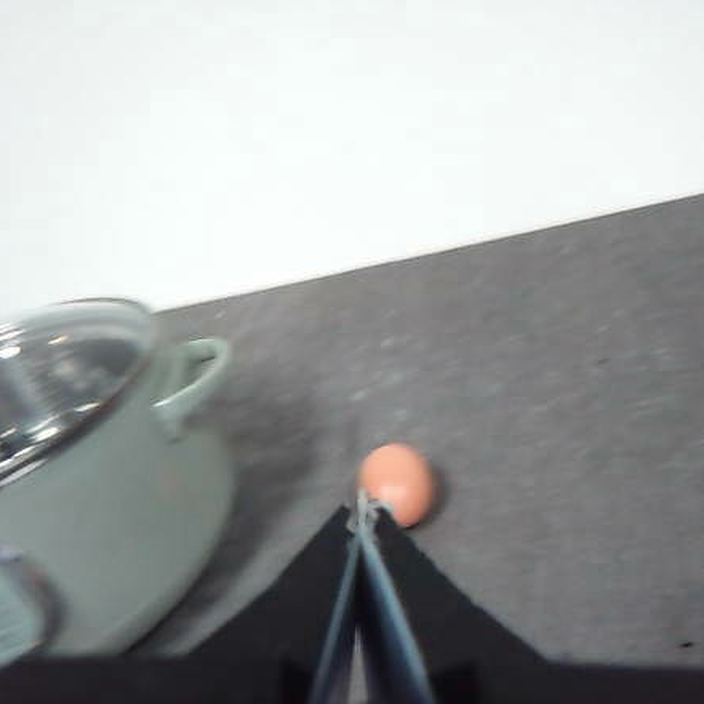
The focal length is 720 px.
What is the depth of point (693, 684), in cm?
5.7
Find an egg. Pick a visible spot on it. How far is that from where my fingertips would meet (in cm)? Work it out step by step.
Where the fingertips would meet: at (367, 521), depth ≈ 13.4 cm
Egg: at (399, 482), depth ≈ 41.1 cm
Ahead = object depth - fingertip depth = 41.1 - 13.4 = 27.7 cm
Right of the fingertips ≈ 1.8 cm
Down from the fingertips ≈ 3.2 cm
Distance = sqrt(ahead^2 + right^2 + down^2) = sqrt(27.7^2 + 1.8^2 + 3.2^2) = 27.9 cm
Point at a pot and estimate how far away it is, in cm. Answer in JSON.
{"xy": [53, 498], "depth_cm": 33.7}
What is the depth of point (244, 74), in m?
0.718
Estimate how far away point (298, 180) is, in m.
0.767
